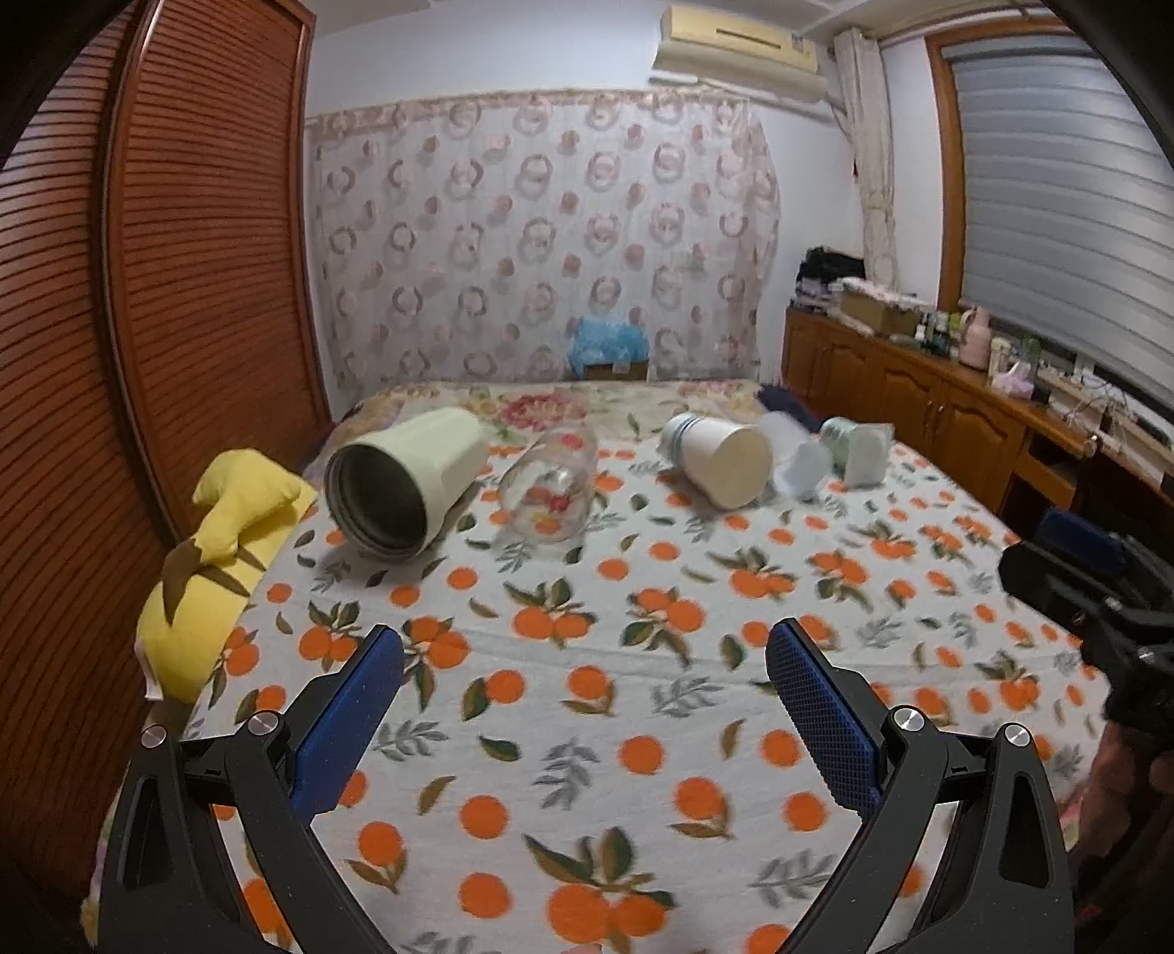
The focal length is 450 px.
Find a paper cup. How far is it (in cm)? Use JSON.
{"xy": [720, 457], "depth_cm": 33.5}
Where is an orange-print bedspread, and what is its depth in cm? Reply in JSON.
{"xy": [588, 696], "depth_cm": 21.3}
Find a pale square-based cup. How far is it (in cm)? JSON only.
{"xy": [860, 448], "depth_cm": 38.2}
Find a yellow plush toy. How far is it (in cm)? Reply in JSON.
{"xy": [221, 556], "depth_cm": 40.2}
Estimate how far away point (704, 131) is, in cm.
160.3
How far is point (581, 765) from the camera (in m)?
0.179
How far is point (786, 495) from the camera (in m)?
0.381
